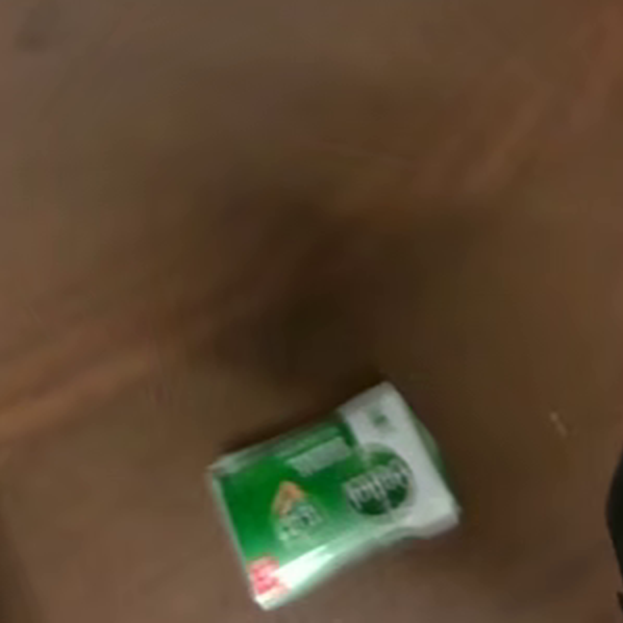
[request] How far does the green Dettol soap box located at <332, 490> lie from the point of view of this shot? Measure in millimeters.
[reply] Roughly 266 millimeters.
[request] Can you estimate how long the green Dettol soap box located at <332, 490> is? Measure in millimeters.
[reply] Roughly 87 millimeters.
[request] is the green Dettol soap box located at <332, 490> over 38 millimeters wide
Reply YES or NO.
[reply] YES.
